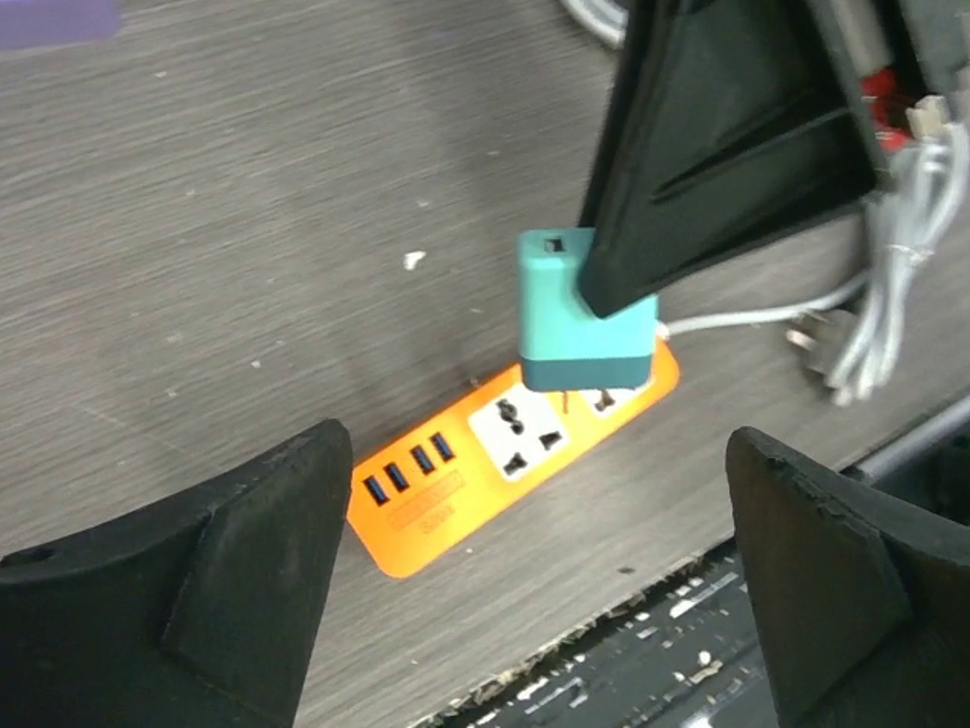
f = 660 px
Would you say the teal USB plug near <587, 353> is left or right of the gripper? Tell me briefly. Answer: Looks like right.
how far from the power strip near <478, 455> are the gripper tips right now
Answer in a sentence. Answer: The gap is 13.3 cm.
